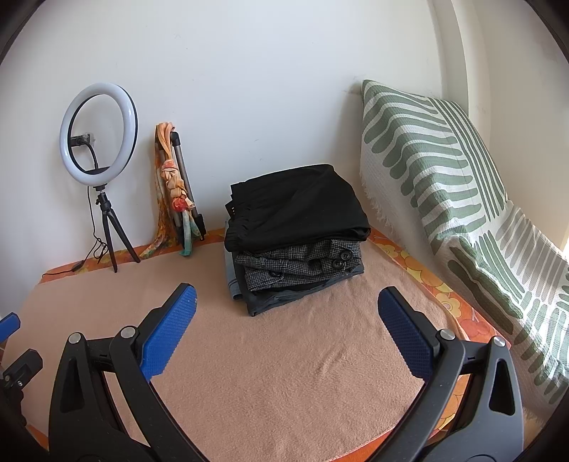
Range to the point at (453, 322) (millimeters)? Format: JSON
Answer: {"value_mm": 268}
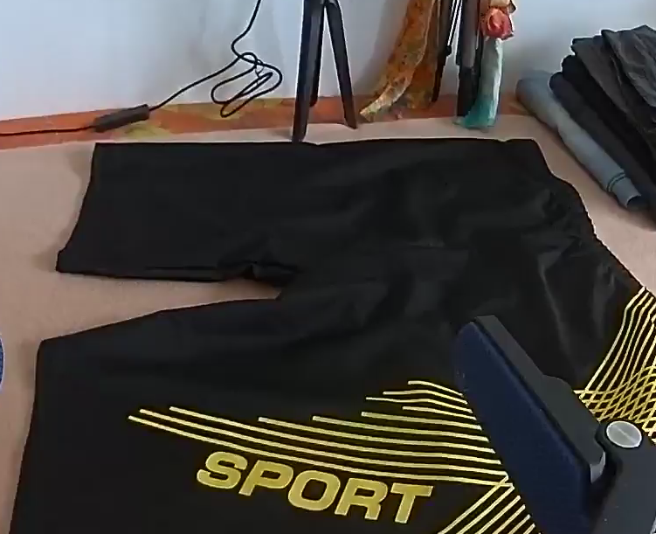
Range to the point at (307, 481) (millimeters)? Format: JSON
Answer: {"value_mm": 281}
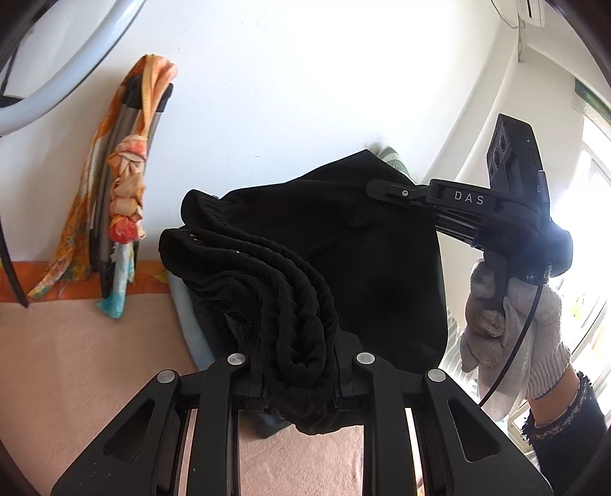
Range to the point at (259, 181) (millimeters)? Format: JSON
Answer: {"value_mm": 443}
